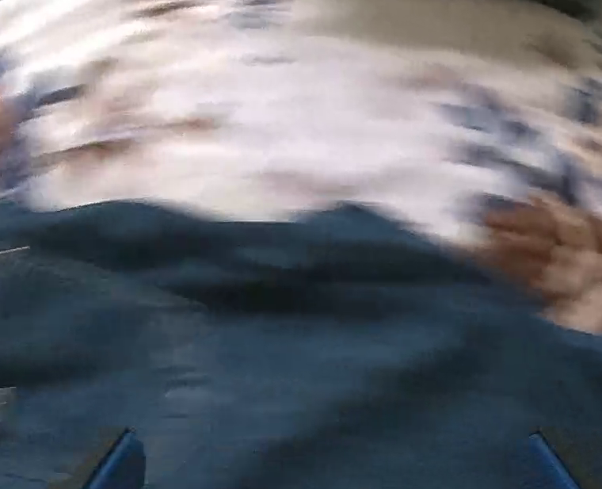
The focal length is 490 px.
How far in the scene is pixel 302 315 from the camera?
9.56 inches

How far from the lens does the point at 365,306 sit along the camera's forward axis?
0.805 ft

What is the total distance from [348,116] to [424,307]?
135 mm

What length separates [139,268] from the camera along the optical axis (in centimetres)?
24.4

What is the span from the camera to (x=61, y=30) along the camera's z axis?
13.84 inches

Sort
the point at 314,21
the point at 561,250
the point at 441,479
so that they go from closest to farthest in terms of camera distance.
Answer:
the point at 441,479 → the point at 561,250 → the point at 314,21

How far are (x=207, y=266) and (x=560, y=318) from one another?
0.668 ft

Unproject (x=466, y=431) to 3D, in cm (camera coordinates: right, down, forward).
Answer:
(8.4, 9.4, 22.4)

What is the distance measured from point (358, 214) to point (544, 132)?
0.156 metres

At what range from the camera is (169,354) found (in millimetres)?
231

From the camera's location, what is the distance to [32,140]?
30.7cm

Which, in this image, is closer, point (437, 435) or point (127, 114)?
point (437, 435)

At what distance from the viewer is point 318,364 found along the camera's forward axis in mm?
233

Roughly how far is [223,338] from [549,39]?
0.349 meters

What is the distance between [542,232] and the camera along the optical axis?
0.909 ft

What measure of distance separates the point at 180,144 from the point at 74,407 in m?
0.170

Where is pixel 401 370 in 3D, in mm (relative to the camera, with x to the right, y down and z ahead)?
(50, 63, 234)

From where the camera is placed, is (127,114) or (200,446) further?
(127,114)

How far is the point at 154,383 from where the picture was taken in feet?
0.736

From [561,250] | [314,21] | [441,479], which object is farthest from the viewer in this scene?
[314,21]

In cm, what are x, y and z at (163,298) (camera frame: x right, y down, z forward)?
(-7.1, 2.7, 24.2)
